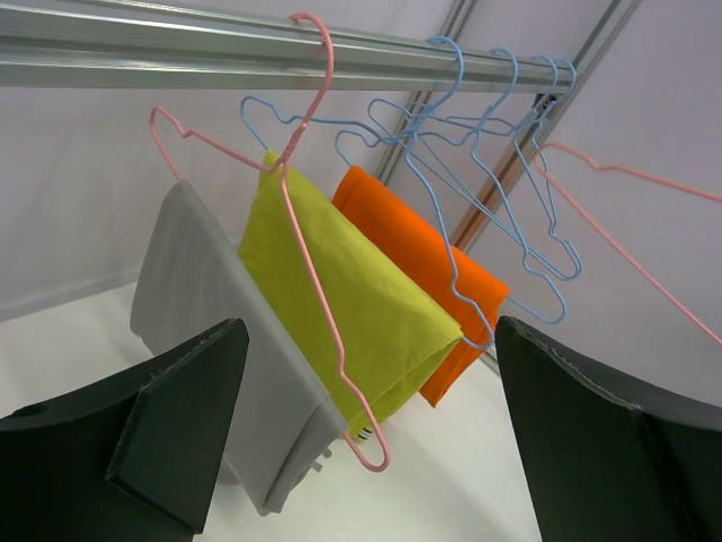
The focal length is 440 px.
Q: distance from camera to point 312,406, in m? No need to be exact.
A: 0.34 meters.
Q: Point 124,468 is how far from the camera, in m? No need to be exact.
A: 0.08 meters.
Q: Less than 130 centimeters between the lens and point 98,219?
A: Yes.
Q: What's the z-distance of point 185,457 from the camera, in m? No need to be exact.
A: 0.10 meters.
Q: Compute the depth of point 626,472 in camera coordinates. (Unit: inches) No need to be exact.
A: 3 inches.
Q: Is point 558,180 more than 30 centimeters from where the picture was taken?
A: Yes.
